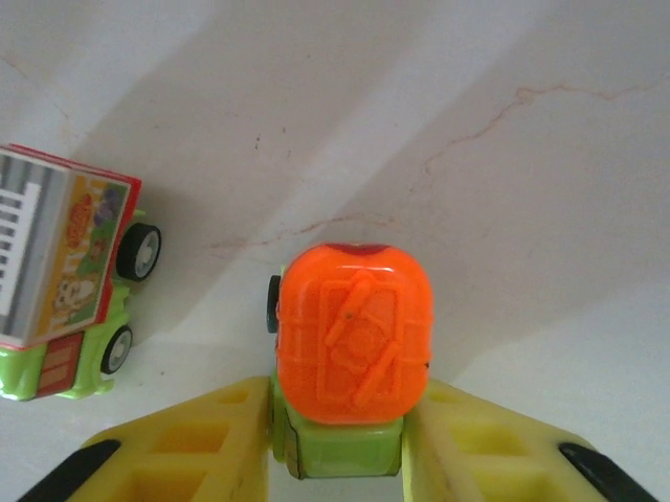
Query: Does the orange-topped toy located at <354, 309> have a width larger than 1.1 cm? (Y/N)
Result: Y
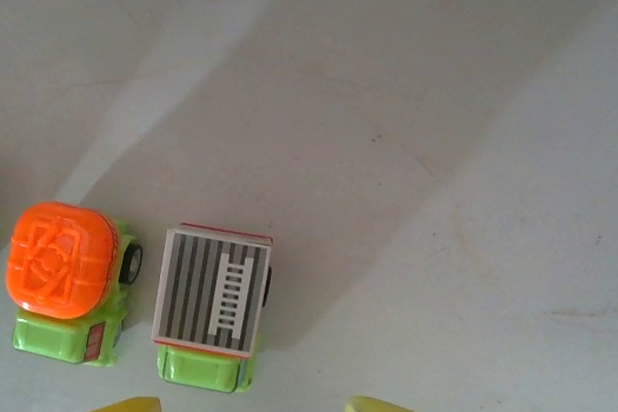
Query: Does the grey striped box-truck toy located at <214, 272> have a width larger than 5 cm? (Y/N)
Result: N
